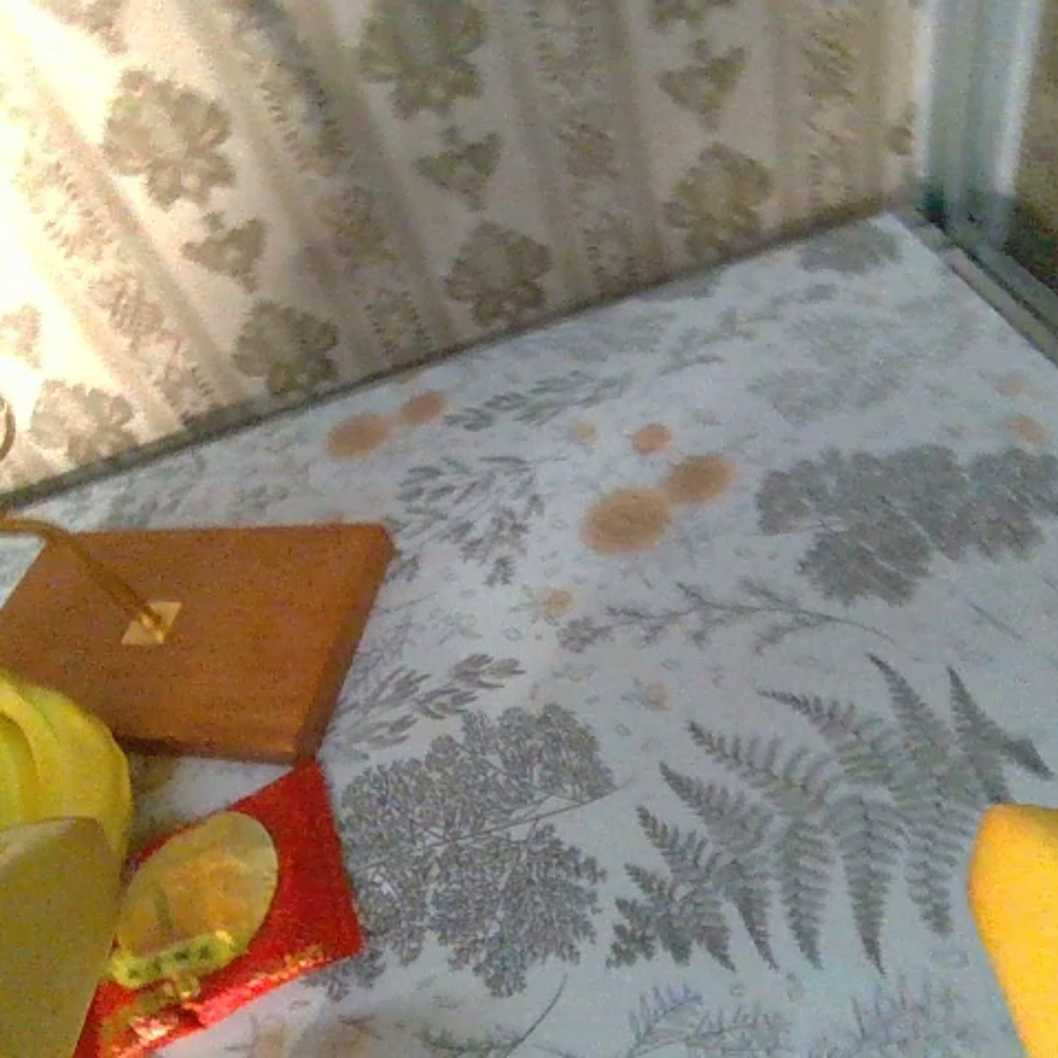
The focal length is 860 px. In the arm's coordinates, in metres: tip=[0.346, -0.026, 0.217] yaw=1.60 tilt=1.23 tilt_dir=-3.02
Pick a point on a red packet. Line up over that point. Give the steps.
Red packet: pixel (309, 931)
Where the gripper would land: below the picture
Gap right in the picture: about -0.134 m
Gap up in the picture: about 0.071 m
Picture right, in the arm's axes = (cos(yaw), sin(yaw)) = (cos(1.60), sin(1.60)) = (-0.029, 1.000)
Picture up, in the arm's axes = (-sin(yaw), cos(yaw)) = (-1.000, -0.029)
Move = gap right * picture right + gap up * picture up = -0.134 * (-0.029, 1.000) + 0.071 * (-1.000, -0.029) = (-0.067, -0.136) m
Goal = tip + move = (0.346, -0.026) + (-0.067, -0.136) = (0.279, -0.162) m
Distance to move = sqrt((-0.067)^2 + (-0.136)^2) = 0.152 m
Lined up before the move (within 0.02 m)? 0.152 >= 0.02, so no
